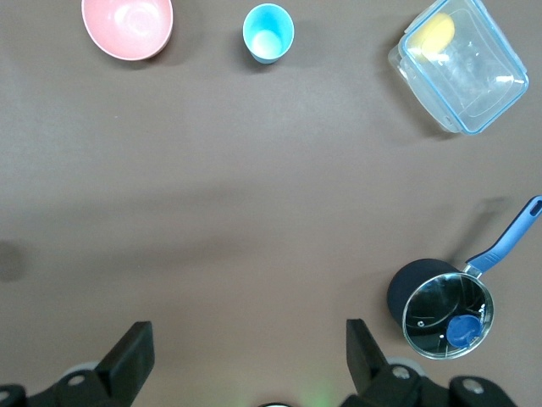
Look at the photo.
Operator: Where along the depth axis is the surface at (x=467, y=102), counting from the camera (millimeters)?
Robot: Estimated at 545 mm.
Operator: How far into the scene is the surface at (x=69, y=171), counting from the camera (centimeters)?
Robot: 58.2 cm.
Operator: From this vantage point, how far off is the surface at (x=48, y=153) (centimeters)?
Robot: It's 57.3 cm away.
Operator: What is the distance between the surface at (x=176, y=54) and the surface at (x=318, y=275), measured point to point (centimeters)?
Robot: That's roughly 48.0 cm.
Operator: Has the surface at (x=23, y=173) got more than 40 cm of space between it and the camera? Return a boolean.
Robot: True
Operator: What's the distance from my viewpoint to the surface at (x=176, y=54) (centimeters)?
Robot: Roughly 55.4 cm.
